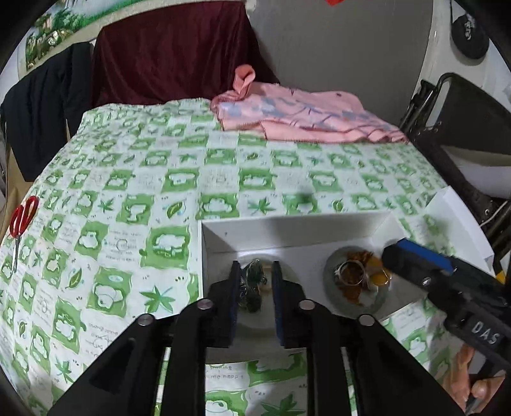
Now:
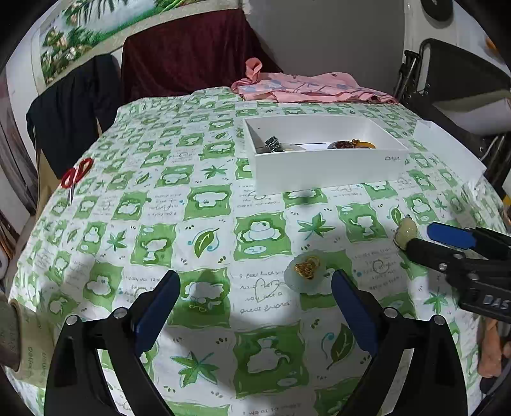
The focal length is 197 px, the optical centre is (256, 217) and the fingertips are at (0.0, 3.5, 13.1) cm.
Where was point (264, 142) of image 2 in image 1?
[234, 248]
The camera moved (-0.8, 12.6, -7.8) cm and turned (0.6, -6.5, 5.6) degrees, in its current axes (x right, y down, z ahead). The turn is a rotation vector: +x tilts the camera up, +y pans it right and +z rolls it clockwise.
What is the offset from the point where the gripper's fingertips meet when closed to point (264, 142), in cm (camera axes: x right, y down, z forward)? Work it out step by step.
Match in image 1: (234, 248)
Lens distortion: small
Corrected for the turn = (234, 248) rotated by (-0.6, 6.5, -5.6) degrees = (260, 251)
Disparity in y = 251 - 142 = 109 px
Pixels from centre = 251 - 217 = 34 px
Depth = (focal length * move down - pixels from centre * move ahead) / disparity = (197 * 12.6 - 34 * (-7.8)) / 109 = (2482.2 - (-265.2)) / 109 = 2747.4 / 109 = 25.2 cm
Right of the camera ~ 1.0 cm
Down from the camera ~ -10.1 cm
From the fingertips = (right, down, depth) - fingertips = (1.0, -10.1, 25.2) - (0.0, 3.5, 13.1) = (1.0, -13.6, 12.1) cm
Between the fingers? no
